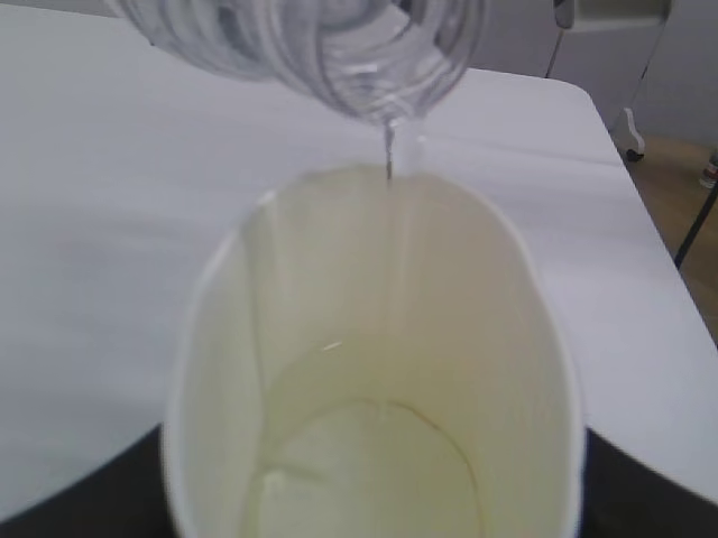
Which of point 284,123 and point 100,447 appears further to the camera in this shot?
point 284,123

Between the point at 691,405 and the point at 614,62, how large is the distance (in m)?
1.80

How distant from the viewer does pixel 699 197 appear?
5.861ft

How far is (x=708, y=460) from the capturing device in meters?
0.22

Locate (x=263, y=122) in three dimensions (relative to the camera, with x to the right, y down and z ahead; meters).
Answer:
(-0.069, -0.092, 0.398)

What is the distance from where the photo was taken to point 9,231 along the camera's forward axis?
0.913ft

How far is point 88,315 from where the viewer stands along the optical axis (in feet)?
0.79

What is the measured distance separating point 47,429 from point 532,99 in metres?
0.43

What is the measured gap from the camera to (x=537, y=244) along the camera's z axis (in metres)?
0.32

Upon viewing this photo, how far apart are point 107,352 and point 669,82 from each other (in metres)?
2.05

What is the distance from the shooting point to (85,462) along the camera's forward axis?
0.19 metres

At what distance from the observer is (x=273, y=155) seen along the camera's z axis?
365 millimetres

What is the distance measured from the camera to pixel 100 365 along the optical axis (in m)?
0.22

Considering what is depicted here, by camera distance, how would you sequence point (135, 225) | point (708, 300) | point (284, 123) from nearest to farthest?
point (135, 225) < point (284, 123) < point (708, 300)

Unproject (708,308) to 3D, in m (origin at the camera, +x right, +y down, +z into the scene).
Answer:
(0.843, 0.140, 1.344)

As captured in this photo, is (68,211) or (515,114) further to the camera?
(515,114)

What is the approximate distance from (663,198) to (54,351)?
189.5 cm
